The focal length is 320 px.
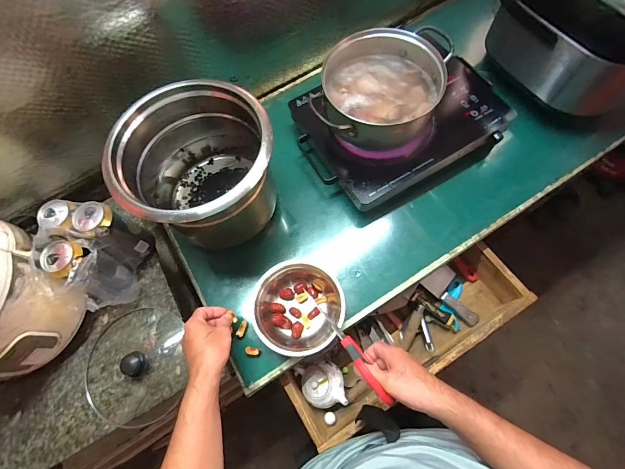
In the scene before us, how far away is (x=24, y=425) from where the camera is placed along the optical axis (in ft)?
1.996

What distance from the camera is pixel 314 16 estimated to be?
758 millimetres

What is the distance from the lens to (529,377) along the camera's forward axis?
1.354 m

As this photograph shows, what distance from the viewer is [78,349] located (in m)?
0.648

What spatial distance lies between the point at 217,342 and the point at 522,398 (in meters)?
1.396

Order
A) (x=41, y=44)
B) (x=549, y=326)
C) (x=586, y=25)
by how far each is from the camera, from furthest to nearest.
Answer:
(x=549, y=326), (x=586, y=25), (x=41, y=44)

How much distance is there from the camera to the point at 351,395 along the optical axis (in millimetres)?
685

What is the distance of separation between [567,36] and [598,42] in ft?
0.175

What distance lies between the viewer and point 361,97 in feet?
2.079

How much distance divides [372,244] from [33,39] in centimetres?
66.7

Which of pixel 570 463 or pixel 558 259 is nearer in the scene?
pixel 570 463

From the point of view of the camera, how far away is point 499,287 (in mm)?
721

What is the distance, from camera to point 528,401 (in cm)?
131.1

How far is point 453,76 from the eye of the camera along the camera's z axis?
29.59 inches

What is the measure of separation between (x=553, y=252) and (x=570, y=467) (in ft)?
4.930

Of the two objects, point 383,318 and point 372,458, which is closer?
point 372,458

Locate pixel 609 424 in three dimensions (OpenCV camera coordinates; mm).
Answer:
(1212, 776, 1305)

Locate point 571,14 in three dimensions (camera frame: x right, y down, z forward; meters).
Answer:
(0.485, -0.411, 0.598)

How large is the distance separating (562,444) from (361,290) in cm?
133.4

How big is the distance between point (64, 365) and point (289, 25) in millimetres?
875

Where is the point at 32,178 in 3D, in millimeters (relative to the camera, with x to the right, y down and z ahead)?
(-620, -125, 707)

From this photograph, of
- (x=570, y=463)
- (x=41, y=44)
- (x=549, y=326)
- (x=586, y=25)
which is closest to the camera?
(x=570, y=463)

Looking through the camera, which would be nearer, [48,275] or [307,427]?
[48,275]
